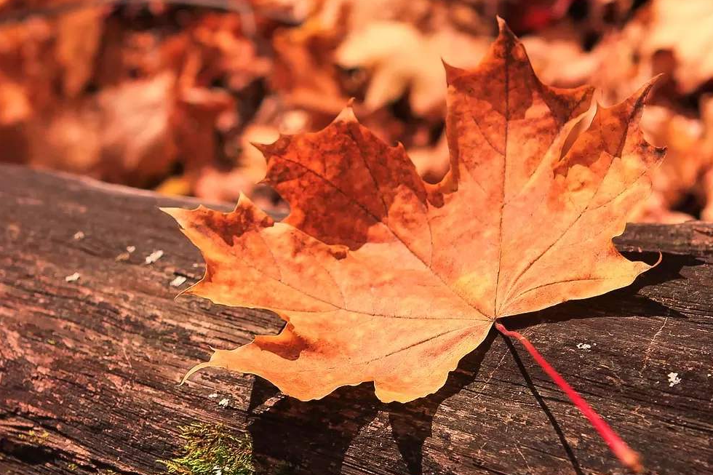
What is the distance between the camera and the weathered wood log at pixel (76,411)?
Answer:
Looks like 24.8 centimetres.
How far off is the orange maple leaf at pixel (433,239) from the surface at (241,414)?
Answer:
Looks like 6.0 centimetres.
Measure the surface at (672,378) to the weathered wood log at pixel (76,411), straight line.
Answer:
They're about 13.7 centimetres apart.
